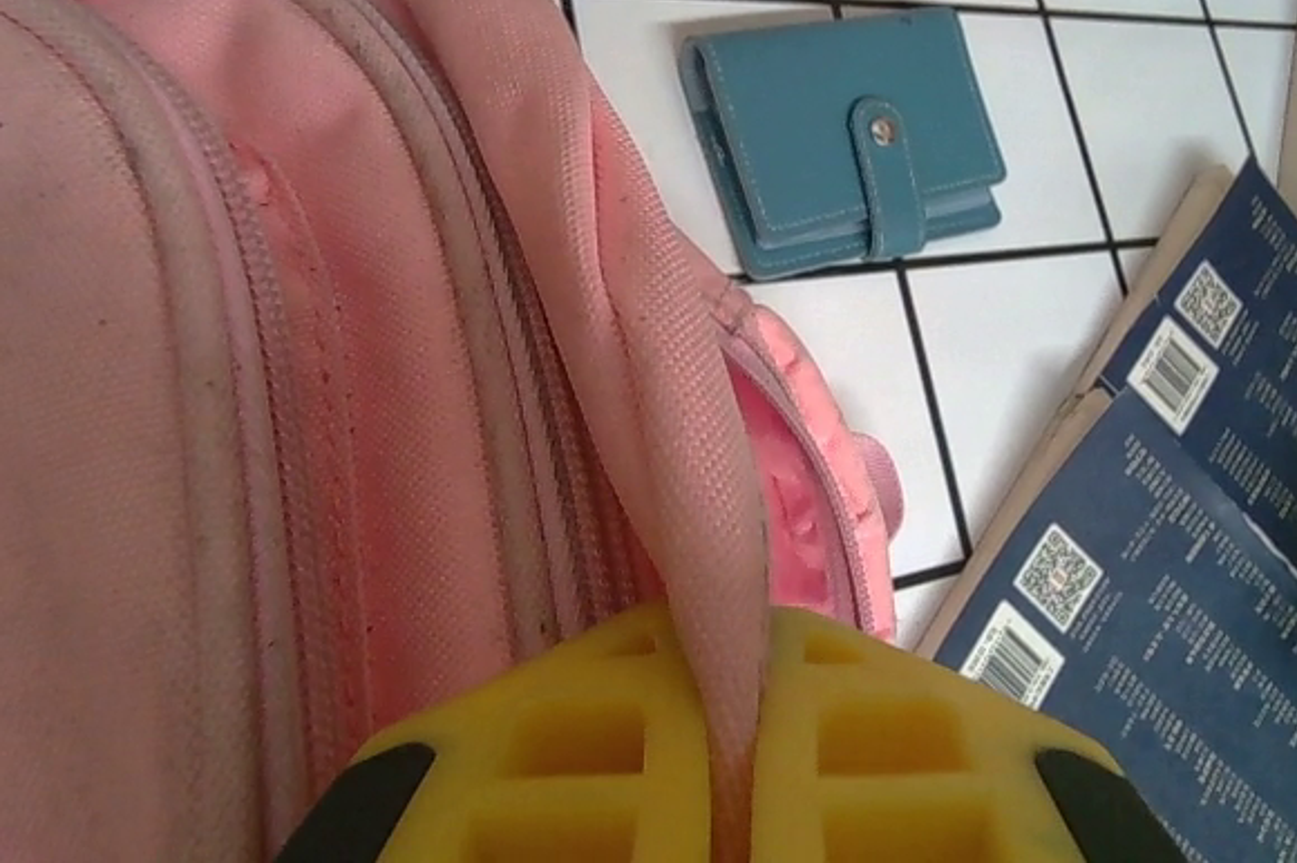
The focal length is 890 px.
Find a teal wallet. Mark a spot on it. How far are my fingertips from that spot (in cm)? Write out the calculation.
Where the fingertips would meet: pixel (724, 653), depth ≈ 9.4 cm
Teal wallet: pixel (846, 135), depth ≈ 28.4 cm
Forward = object depth - fingertip depth = 28.4 - 9.4 = 19.0 cm
Right of the fingertips ≈ 4.2 cm
Down from the fingertips ≈ -9.7 cm
Distance = √(forward² + right² + down²) = √(19.0² + 4.2² + (-9.7)²) = 21.7 cm
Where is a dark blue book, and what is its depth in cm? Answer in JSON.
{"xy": [1195, 562], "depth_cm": 29.2}
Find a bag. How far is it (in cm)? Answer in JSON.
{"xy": [385, 394], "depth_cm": 13.1}
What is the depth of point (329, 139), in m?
0.140
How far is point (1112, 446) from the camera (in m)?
0.286
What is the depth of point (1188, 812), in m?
0.277
